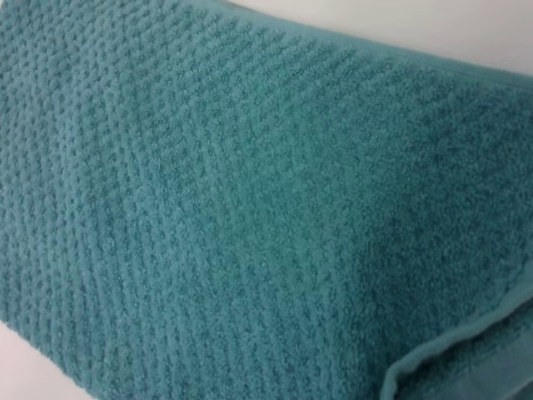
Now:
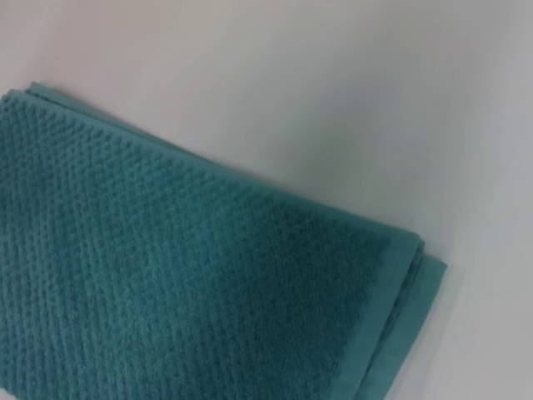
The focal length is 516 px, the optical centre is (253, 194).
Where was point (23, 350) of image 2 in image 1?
[48, 291]
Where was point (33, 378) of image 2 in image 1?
[61, 328]
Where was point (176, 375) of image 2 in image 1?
[248, 330]
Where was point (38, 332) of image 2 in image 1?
[66, 267]
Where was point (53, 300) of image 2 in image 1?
[84, 225]
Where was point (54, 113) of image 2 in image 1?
out of view
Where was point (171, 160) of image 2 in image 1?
[233, 22]
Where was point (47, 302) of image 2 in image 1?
[76, 227]
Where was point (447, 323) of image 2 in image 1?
out of view
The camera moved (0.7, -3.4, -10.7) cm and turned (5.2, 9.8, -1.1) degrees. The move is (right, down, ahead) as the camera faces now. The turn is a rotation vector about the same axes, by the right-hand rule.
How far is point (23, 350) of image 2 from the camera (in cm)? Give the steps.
In image 1: (48, 291)
Lens distortion: small
Without the rotation = (48, 291) rotated by (-5.2, -9.8, 1.1) degrees = (-72, 347)
Parallax in x = -72 - 23 = -95 px
Pixels from centre = -72 - 253 = -325 px
Depth = (focal length * move right - pixels from centre * move ahead) / parallax = (516 * 0.7 - (-325) * (-10.7)) / (-95) = (361.2 - 3477.5) / (-95) = -3116.3 / (-95) = 32.8 cm
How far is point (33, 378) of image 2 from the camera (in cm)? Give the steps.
In image 1: (61, 328)
Lens distortion: small
Without the rotation = (61, 328) rotated by (-5.2, -9.8, 1.1) degrees = (-59, 388)
Parallax in x = -59 - 33 = -92 px
Pixels from centre = -59 - 253 = -312 px
Depth = (focal length * move right - pixels from centre * move ahead) / parallax = (516 * 0.7 - (-312) * (-10.7)) / (-92) = (361.2 - 3338.4) / (-92) = -2977.2 / (-92) = 32.4 cm
